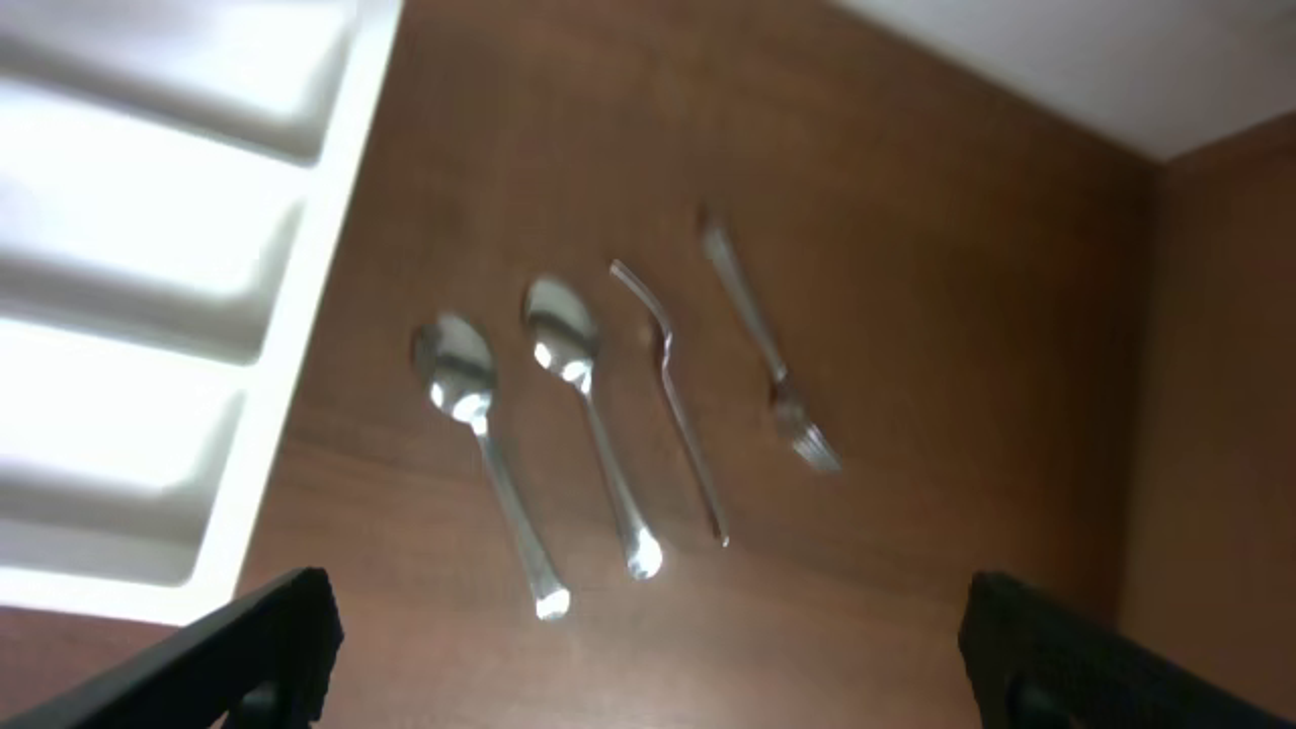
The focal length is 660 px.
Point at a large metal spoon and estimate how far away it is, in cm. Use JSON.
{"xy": [452, 351], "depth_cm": 38.1}
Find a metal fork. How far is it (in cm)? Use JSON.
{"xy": [798, 428], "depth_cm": 44.8}
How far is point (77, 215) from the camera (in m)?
0.329
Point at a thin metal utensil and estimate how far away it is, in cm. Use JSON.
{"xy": [618, 270], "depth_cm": 41.8}
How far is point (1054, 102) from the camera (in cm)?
55.7
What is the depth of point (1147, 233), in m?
0.581
